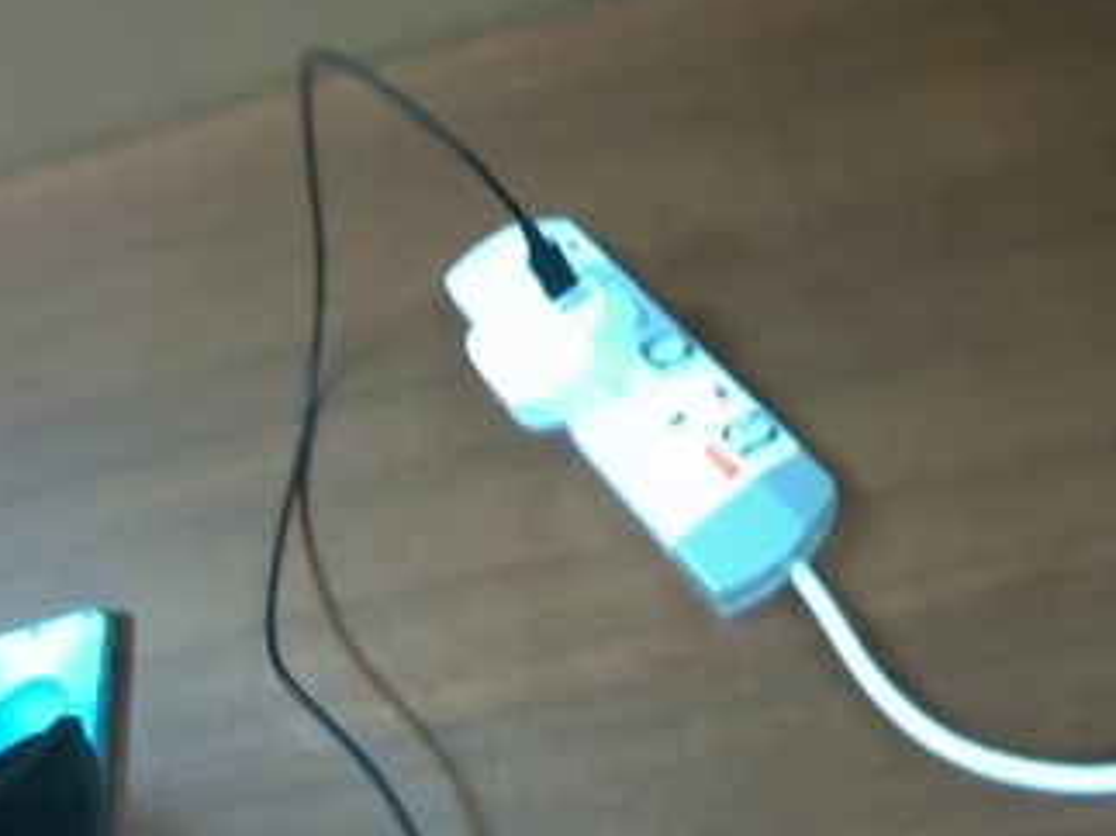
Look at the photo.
> Find the distance between the phone near (39, 665) and the white adaptor near (599, 371).
27.1 centimetres.
> the white adaptor near (599, 371), width
6.9 centimetres.
> What depth does the camera see the phone near (39, 665) at?
47.5 centimetres.
